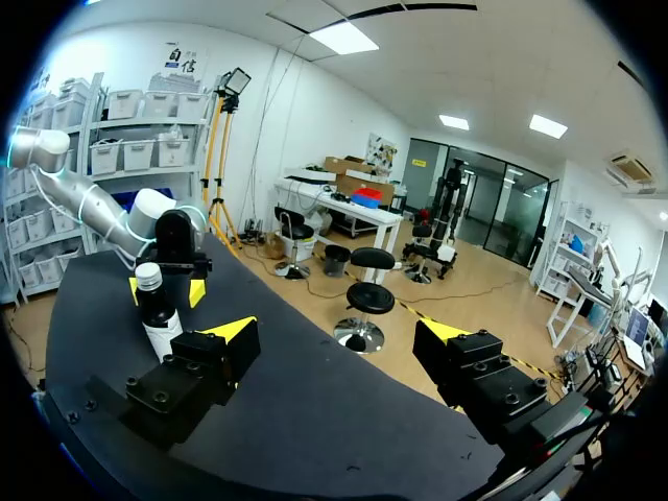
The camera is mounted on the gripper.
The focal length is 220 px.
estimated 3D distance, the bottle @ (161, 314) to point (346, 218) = 3.05 meters.
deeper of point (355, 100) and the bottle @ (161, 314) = Point (355, 100).
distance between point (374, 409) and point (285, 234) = 1.72 meters.
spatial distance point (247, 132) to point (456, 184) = 2.50 meters.
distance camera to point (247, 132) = 2.03 meters.
